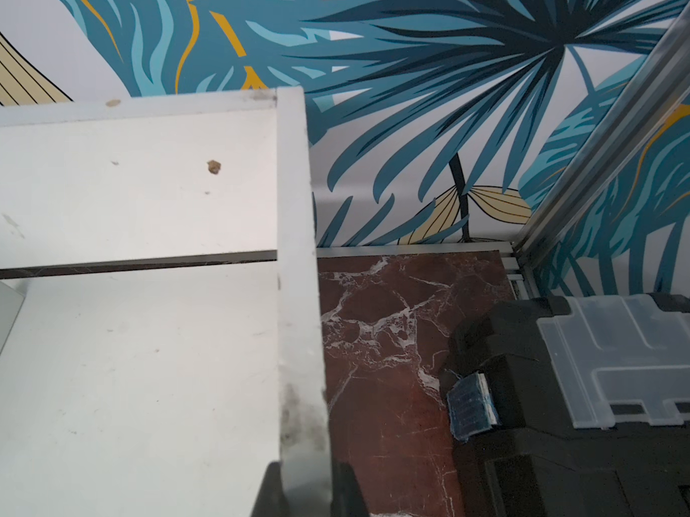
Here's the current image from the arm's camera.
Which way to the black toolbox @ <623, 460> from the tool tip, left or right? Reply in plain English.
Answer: Aligning the TCP with the black toolbox @ <623, 460> requires a shift to the right.
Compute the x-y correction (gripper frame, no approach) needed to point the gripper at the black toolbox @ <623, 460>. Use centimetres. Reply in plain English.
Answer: The in-plane displacement from the gripper axis to the black toolbox @ <623, 460> amounts to 20.9 centimetres right and 11.2 centimetres down.
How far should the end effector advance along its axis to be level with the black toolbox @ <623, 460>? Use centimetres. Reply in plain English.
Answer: The along-axis distance from the fingertips to the black toolbox @ <623, 460> works out to 9.6 centimetres.
